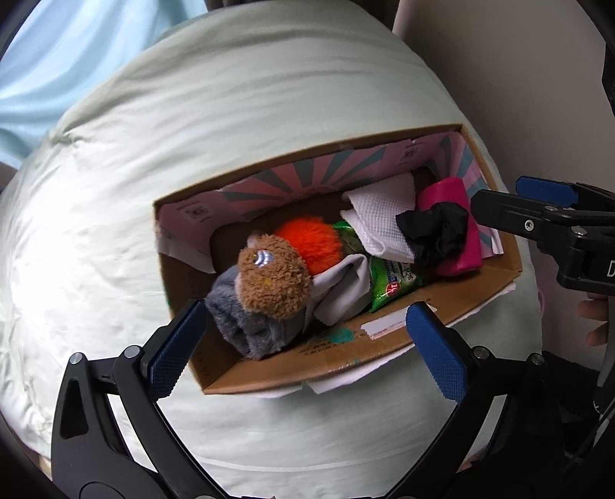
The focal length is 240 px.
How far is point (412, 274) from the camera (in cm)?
22.9
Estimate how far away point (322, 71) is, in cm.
30.5
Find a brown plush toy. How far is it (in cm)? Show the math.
Location: (274, 283)
Opposite edges: (263, 313), (284, 239)
Size in pixels = sqrt((284 - 263)**2 + (313 - 239)**2) = 77 px
True size ~ 5.9 cm
Distance = focal length * true size / size in pixels = 240 * 5.9 / 77 = 18.4 cm
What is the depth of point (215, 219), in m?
0.239
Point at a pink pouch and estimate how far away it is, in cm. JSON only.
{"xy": [449, 189], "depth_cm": 20.9}
